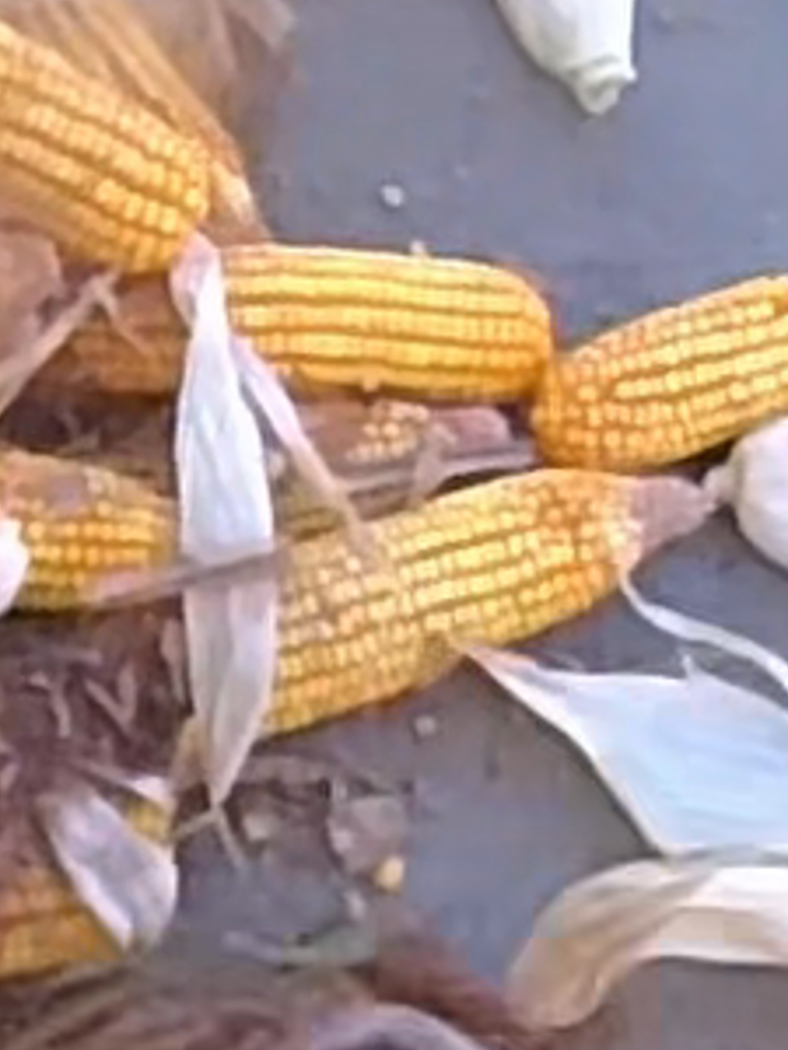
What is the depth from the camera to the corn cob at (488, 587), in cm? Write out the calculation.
Opposite edges: (279, 648), (712, 500)
True size across the line of sight ≈ 14.3 cm
Apparent size = √((712 - 279)² + (648 - 500)²) = 458 px
Focal length ≈ 2300 px
Distance = focal length · true size / apparent size = 2300 · 14.3 / 458 = 71.8 cm
